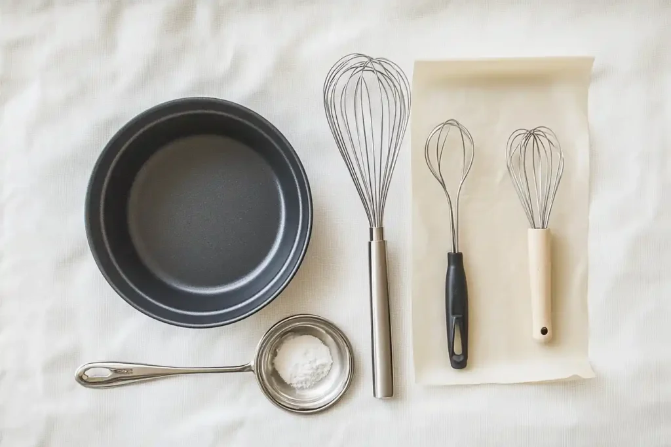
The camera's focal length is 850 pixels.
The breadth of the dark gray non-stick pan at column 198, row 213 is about 198mm.
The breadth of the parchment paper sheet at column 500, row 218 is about 151mm.
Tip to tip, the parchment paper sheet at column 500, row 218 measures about 284mm.
